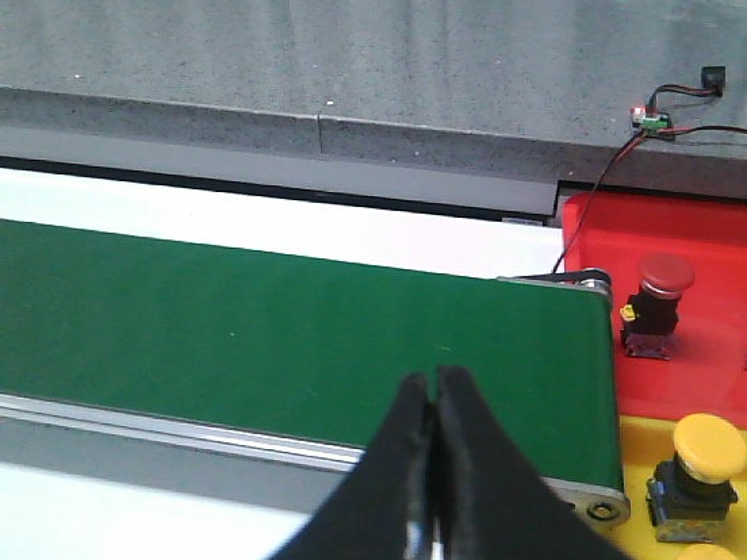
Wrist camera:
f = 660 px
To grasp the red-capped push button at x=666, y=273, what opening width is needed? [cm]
3.4 cm
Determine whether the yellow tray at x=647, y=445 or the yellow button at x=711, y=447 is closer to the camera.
The yellow button
